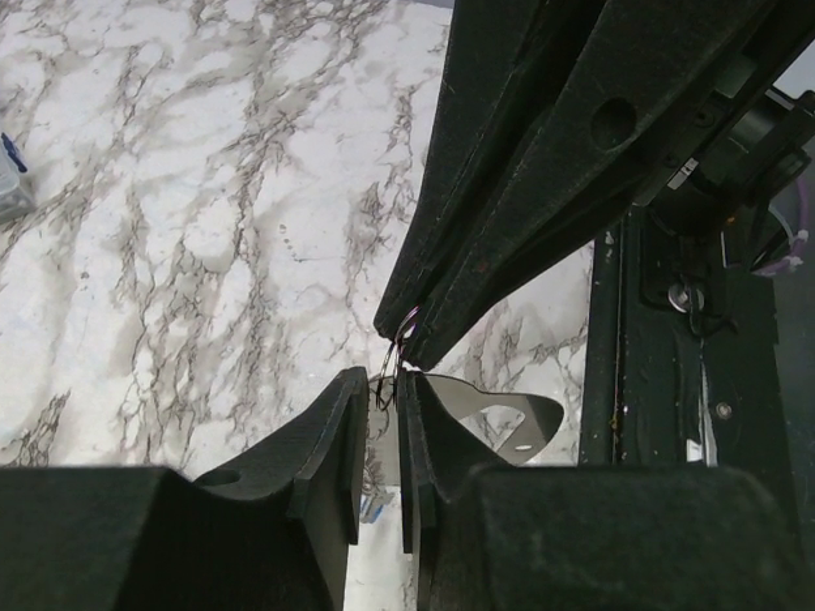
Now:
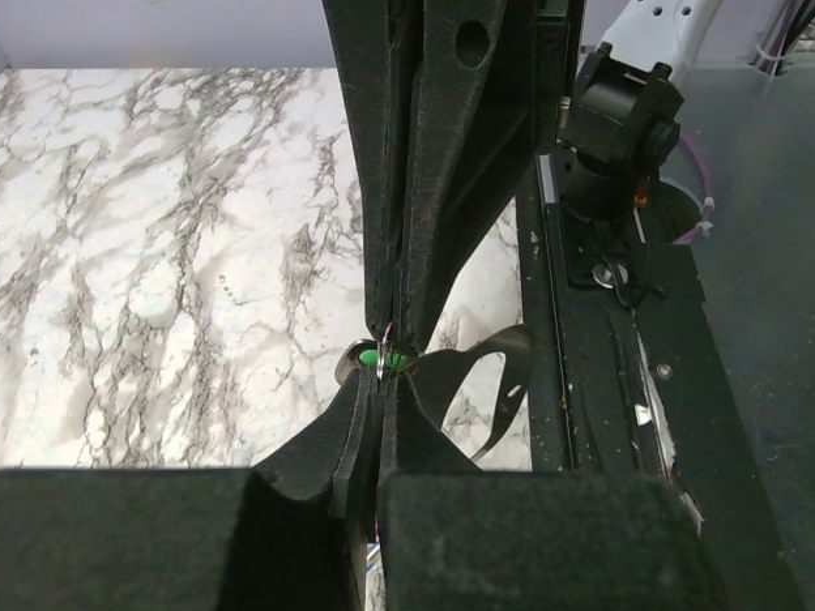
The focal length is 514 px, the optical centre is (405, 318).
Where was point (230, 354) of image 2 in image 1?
[285, 313]
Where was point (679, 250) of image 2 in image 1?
[761, 282]
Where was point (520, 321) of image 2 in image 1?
[585, 331]
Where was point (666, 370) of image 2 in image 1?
[726, 410]
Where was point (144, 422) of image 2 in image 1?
[193, 371]
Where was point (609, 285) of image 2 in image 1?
[683, 309]
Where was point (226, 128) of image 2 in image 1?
[299, 55]
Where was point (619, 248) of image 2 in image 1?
[701, 271]
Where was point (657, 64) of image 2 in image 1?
[807, 92]
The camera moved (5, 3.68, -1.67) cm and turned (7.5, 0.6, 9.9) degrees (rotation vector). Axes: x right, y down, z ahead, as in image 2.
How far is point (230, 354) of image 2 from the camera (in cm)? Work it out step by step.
Match in image 1: (285, 313)
Lens distortion: small
Without the rotation = (285, 313) rotated by (-7.5, -0.6, -9.9) degrees = (285, 402)
Disparity in x = 285 - 230 = 55 px
Pixels from centre = 285 - 405 = -120 px
Depth = (focal length · move right - pixels from centre · move ahead) / disparity = (514 · 5 - (-120) · (-1.67)) / 55 = (2570 - 200.4) / 55 = 2369.6 / 55 = 43.1 cm
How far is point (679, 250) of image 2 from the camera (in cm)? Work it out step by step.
Match in image 1: (761, 282)
Lens distortion: small
Without the rotation = (761, 282) rotated by (-7.5, -0.6, -9.9) degrees = (745, 290)
Disparity in x = 745 - 679 = 66 px
Pixels from centre = 745 - 405 = 340 px
Depth = (focal length · move right - pixels from centre · move ahead) / disparity = (514 · 5 - 340 · (-1.67)) / 66 = (2570 - (-567.8)) / 66 = 3137.8 / 66 = 47.5 cm
